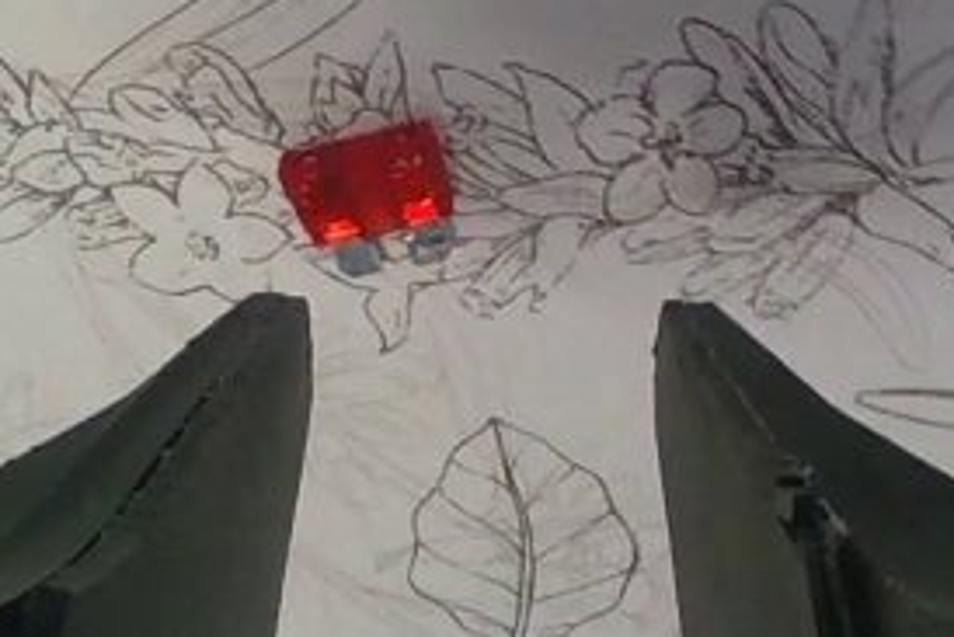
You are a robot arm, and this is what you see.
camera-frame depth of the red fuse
160 mm
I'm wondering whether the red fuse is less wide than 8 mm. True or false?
False
